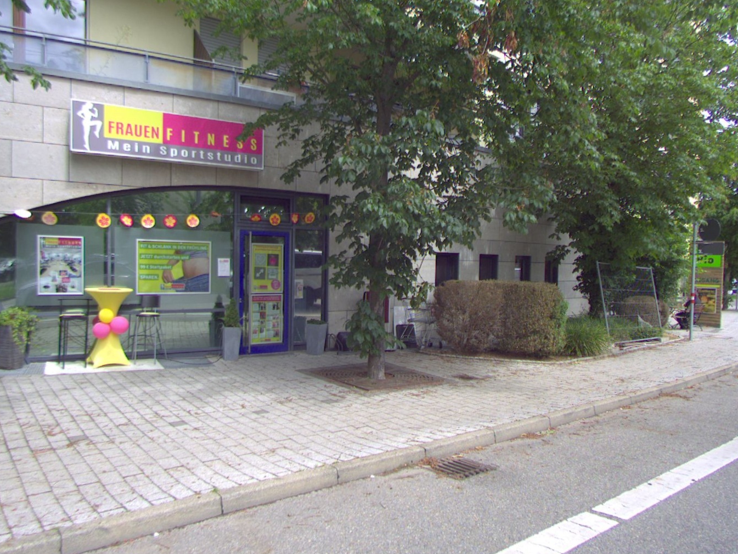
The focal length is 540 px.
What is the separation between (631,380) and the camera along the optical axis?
8.55 meters

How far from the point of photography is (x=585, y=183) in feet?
34.2

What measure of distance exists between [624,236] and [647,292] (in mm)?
5121

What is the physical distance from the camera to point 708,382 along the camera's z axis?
29.1 feet

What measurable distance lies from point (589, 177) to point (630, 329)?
410 cm

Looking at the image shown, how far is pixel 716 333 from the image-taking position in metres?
16.4

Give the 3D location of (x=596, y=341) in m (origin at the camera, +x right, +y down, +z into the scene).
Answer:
(5.09, 1.27, 11.25)

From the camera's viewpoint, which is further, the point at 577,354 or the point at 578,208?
the point at 578,208

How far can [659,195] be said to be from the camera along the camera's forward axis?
40.2 feet

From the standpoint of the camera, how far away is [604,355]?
11.2 m

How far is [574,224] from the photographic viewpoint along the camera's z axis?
43.4ft

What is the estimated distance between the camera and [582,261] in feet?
43.0

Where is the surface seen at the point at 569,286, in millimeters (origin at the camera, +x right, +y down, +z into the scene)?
(6474, 284, 16027)

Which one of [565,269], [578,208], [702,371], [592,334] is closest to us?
[702,371]

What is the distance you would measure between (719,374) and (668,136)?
451 centimetres

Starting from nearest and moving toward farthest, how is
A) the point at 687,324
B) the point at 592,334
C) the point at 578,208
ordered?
the point at 592,334, the point at 578,208, the point at 687,324

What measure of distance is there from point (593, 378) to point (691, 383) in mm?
1505

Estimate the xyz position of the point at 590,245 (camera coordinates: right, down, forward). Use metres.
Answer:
(5.38, -0.68, 12.15)

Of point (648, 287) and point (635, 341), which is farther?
point (648, 287)

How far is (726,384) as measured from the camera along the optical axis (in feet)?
28.5

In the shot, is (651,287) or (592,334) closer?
(592,334)

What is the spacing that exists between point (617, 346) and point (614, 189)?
3292 millimetres

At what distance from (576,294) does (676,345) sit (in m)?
3.65
